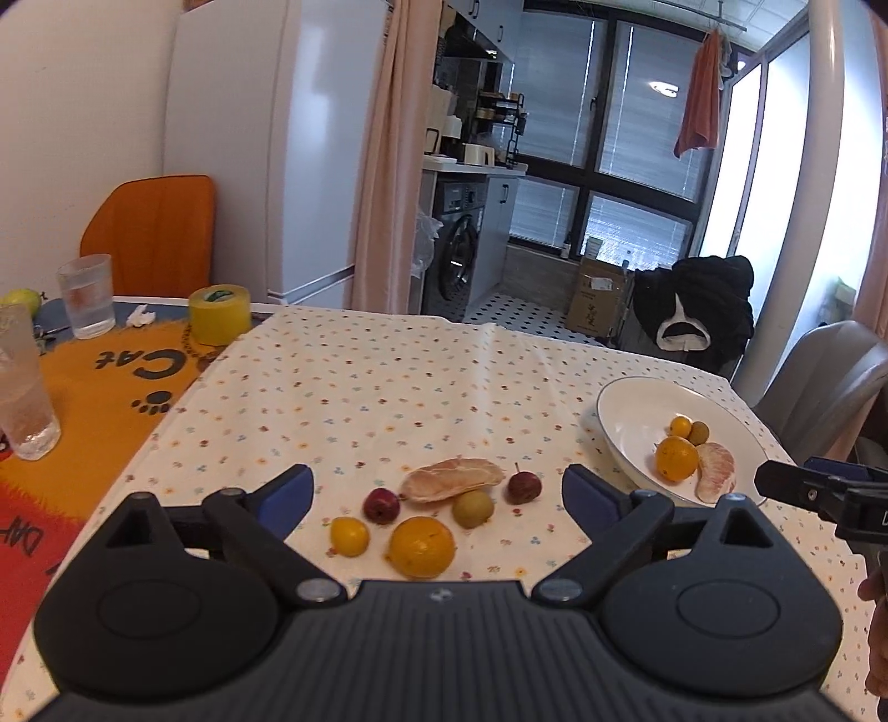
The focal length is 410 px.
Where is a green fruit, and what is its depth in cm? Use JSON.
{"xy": [473, 509], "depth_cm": 27.1}
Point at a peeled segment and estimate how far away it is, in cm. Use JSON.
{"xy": [453, 486], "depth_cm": 27.8}
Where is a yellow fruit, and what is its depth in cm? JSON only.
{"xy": [350, 536], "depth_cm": 23.8}
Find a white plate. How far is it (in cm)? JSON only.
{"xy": [622, 411], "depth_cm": 39.8}
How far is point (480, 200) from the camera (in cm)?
199.5
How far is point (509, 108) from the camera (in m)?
2.35
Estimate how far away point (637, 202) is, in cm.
235.9
